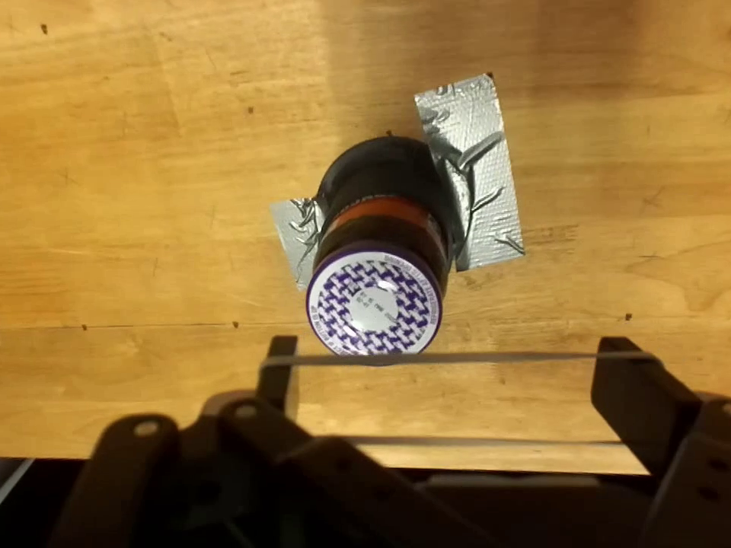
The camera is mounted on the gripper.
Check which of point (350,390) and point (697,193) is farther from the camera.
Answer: Point (350,390).
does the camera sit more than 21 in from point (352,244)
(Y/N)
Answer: N
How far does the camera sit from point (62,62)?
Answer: That's 14.4 in.
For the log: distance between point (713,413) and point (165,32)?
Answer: The distance is about 14.0 in.
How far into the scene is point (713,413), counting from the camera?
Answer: Maybe 4.6 in.
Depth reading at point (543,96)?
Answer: It's roughly 13.6 in from the lens.
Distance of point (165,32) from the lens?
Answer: 13.8 in, roughly.
